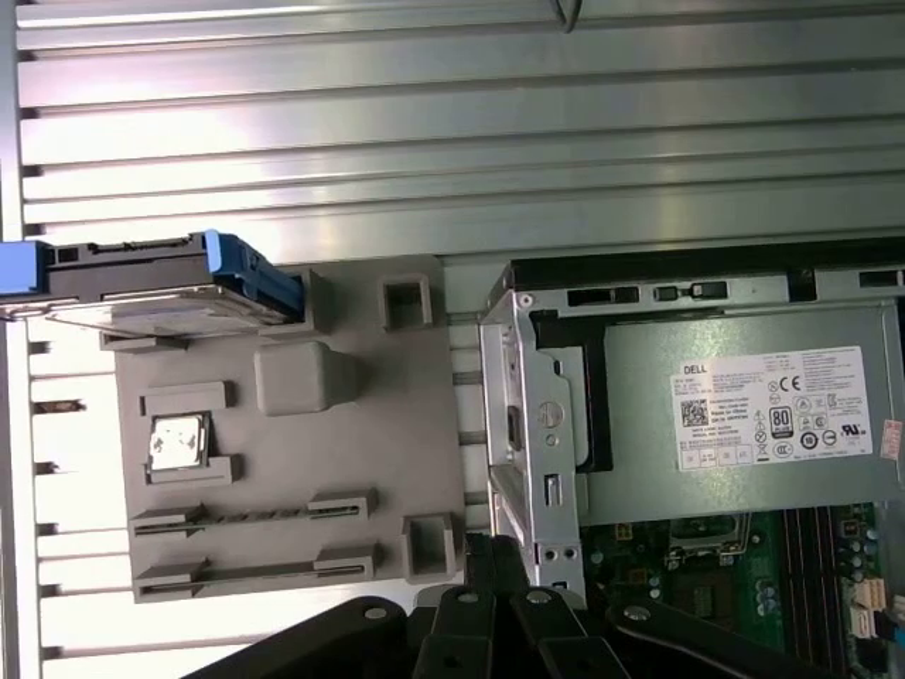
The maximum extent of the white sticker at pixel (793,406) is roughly 3.0 inches.
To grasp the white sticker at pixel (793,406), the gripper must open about 1.7 inches.
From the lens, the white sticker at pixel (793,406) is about 8.5 inches away.
